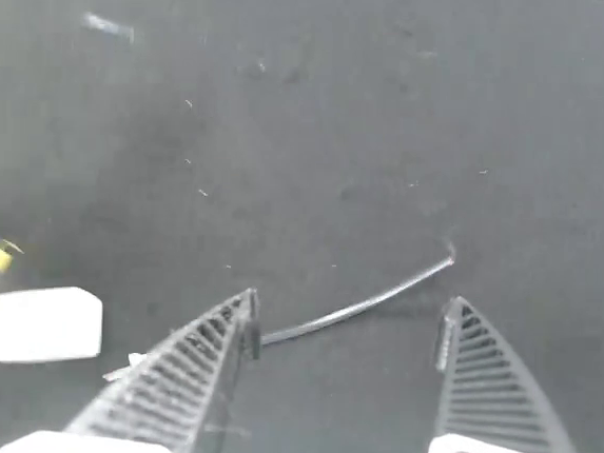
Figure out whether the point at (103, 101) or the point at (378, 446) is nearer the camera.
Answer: the point at (378, 446)
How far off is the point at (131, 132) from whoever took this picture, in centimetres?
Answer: ~28 centimetres
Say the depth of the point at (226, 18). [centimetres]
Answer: ~31 centimetres
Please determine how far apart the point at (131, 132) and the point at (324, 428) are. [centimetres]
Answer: ~19 centimetres
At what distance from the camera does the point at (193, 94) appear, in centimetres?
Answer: ~29 centimetres
